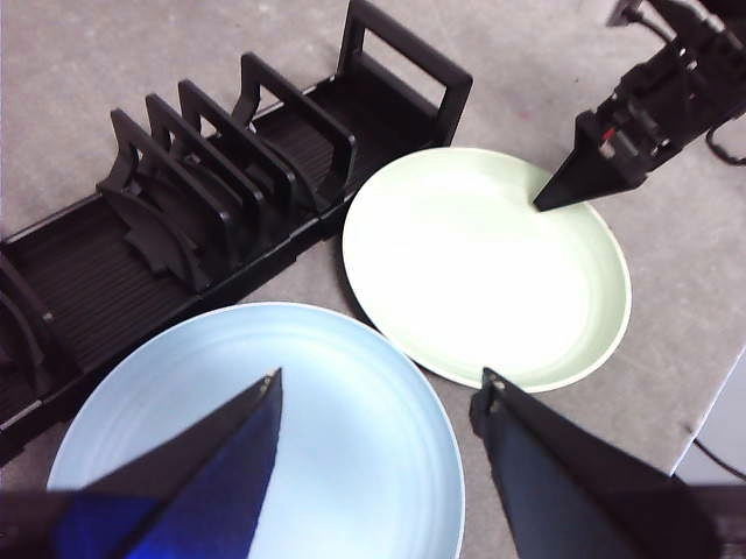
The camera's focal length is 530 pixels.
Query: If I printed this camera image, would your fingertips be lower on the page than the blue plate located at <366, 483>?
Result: No.
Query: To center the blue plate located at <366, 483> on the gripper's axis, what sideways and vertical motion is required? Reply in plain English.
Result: It's 0.9 cm to the left and 13.5 cm down in the gripper's frame.
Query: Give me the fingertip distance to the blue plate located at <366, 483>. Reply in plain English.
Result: I'd put it at 18.6 cm.
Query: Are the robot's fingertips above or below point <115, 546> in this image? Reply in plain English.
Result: The robot's fingertips appear above point <115, 546> in the image.
